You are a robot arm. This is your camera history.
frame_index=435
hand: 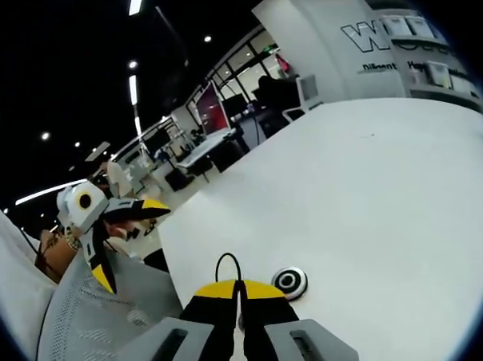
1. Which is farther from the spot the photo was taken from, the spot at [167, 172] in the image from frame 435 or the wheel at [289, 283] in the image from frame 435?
the spot at [167, 172] in the image from frame 435
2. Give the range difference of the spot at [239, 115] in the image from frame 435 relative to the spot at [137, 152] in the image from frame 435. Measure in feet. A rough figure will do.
-6 ft
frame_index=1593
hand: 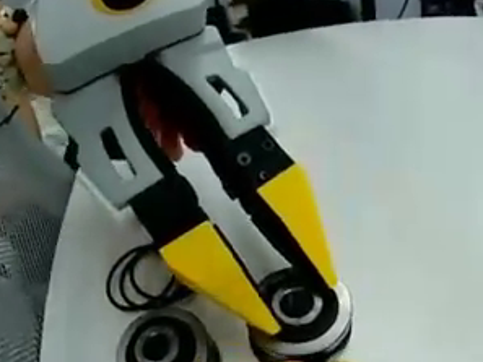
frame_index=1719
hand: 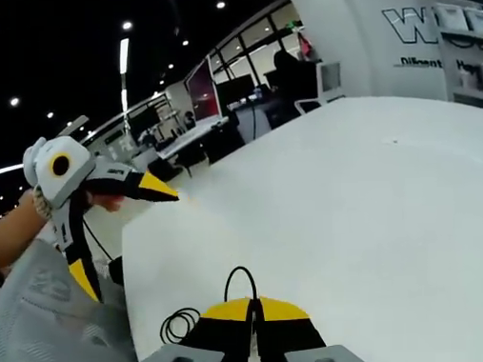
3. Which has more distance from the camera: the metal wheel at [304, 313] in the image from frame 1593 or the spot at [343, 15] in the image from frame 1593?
the spot at [343, 15] in the image from frame 1593
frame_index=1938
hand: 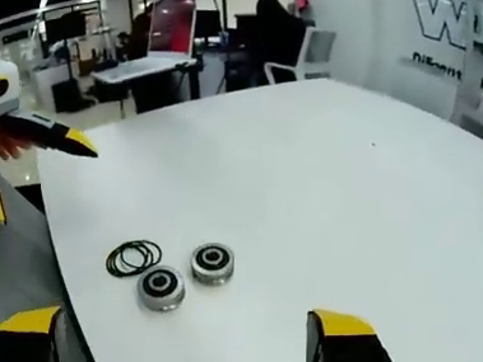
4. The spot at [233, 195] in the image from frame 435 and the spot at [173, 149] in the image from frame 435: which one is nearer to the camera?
the spot at [233, 195] in the image from frame 435
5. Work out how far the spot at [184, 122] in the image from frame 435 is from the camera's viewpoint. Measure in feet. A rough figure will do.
16 ft
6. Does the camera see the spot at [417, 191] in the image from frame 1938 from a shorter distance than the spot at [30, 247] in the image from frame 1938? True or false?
false
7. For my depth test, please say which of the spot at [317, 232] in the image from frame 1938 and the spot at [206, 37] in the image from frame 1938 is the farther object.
the spot at [206, 37] in the image from frame 1938
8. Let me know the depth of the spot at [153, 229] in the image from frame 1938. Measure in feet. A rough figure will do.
1 ft
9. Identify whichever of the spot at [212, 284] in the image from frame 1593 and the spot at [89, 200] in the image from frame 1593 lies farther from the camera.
the spot at [89, 200] in the image from frame 1593
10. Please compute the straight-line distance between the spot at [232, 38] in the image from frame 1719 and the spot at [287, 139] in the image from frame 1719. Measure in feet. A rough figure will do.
13 ft
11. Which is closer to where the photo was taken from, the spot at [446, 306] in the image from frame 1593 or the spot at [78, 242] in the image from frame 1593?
the spot at [446, 306] in the image from frame 1593
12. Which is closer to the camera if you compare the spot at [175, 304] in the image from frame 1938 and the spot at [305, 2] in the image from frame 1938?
the spot at [175, 304] in the image from frame 1938
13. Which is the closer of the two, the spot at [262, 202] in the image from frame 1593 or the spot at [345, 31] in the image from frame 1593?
the spot at [262, 202] in the image from frame 1593
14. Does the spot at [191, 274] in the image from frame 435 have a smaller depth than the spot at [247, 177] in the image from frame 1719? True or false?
true
